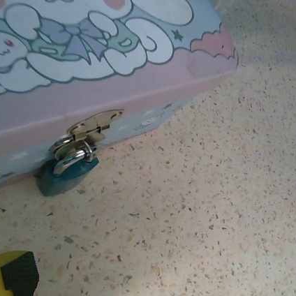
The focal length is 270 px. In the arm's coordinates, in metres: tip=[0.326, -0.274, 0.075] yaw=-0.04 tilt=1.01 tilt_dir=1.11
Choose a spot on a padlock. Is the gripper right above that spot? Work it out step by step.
Padlock: at (68, 172)
Where the gripper would land: (101, 272)
Offset right in the picture ≈ -0.031 m
Offset up in the picture ≈ 0.040 m
Picture right, in the arm's axes = (cos(yaw), sin(yaw)) = (cos(-0.04), sin(-0.04)) = (0.999, -0.040)
Picture up, in the arm's axes = (-sin(yaw), cos(yaw)) = (0.040, 0.999)
Move = offset right × picture right + offset up × picture up = -0.031 × (0.999, -0.040) + 0.040 × (0.040, 0.999) = (-0.029, 0.041) m
New position = tip + move = (0.326, -0.274) + (-0.029, 0.041) = (0.297, -0.233) m
Distance to move = √((-0.029)² + 0.041²) = 0.050 m
Lined up (within 0.02 m)? 0.050 ≥ 0.02, so no
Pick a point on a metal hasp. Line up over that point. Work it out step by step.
Metal hasp: at (95, 125)
Where the gripper would land: (101, 272)
Offset right in the picture ≈ -0.030 m
Offset up in the picture ≈ 0.046 m
Picture right, in the arm's axes = (cos(yaw), sin(yaw)) = (cos(-0.04), sin(-0.04)) = (0.999, -0.040)
Picture up, in the arm's axes = (-sin(yaw), cos(yaw)) = (0.040, 0.999)
Move = offset right × picture right + offset up × picture up = -0.030 × (0.999, -0.040) + 0.046 × (0.040, 0.999) = (-0.028, 0.047) m
New position = tip + move = (0.326, -0.274) + (-0.028, 0.047) = (0.298, -0.227) m
Distance to move = √((-0.028)² + 0.047²) = 0.055 m
Lined up to begin with (within 0.02 m)? 0.055 ≥ 0.02, so no
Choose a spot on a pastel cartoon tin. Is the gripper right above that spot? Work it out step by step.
Pastel cartoon tin: at (79, 77)
Where the gripper would land: (101, 272)
Offset right in the picture ≈ -0.041 m
Offset up in the picture ≈ 0.053 m
Picture right, in the arm's axes = (cos(yaw), sin(yaw)) = (cos(-0.04), sin(-0.04)) = (0.999, -0.040)
Picture up, in the arm's axes = (-sin(yaw), cos(yaw)) = (0.040, 0.999)
Move = offset right × picture right + offset up × picture up = -0.041 × (0.999, -0.040) + 0.053 × (0.040, 0.999) = (-0.039, 0.055) m
New position = tip + move = (0.326, -0.274) + (-0.039, 0.055) = (0.287, -0.219) m
Distance to move = √((-0.039)² + 0.055²) = 0.067 m
Lined up (within 0.02 m)? 0.067 ≥ 0.02, so no
